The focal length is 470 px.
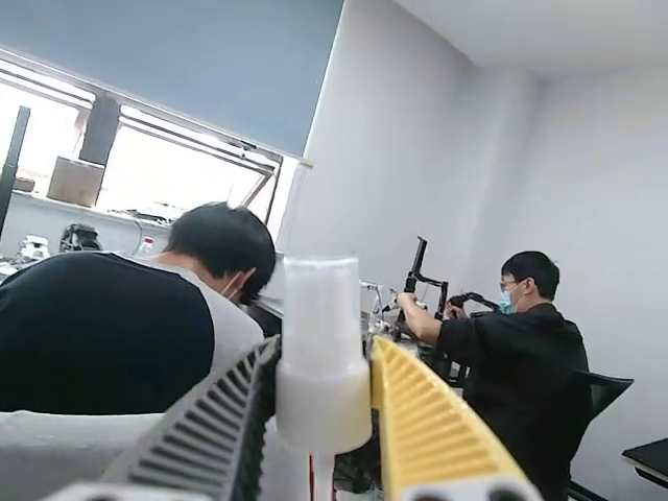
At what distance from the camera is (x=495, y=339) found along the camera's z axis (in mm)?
1583

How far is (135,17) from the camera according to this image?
206.9 centimetres

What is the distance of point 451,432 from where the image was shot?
0.288 ft

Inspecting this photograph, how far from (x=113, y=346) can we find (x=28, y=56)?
1847 mm

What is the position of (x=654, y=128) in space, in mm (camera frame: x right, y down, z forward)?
(1559, -598, 2296)

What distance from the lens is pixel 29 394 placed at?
1.913 ft

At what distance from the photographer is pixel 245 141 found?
2384 mm

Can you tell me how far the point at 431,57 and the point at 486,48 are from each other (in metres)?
0.322

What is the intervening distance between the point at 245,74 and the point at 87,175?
88.2 centimetres

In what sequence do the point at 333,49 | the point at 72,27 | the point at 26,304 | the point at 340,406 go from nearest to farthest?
the point at 340,406, the point at 26,304, the point at 72,27, the point at 333,49

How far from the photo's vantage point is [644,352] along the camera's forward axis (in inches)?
85.21

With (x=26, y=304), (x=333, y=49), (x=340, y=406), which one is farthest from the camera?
(x=333, y=49)

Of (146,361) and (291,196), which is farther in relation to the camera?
(291,196)

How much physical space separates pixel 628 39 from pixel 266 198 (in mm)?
1987

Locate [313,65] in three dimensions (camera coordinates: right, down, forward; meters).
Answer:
(-0.113, -0.986, 2.497)

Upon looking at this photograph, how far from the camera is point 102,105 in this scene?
2.115 m

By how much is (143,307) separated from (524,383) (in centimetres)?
132.3

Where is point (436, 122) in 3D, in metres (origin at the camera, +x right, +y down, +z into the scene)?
(0.645, -0.817, 2.990)

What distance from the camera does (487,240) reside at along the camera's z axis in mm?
2848

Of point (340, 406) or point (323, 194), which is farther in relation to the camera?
point (323, 194)

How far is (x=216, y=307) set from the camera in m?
0.692

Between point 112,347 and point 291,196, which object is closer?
point 112,347

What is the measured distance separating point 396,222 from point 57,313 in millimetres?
2484
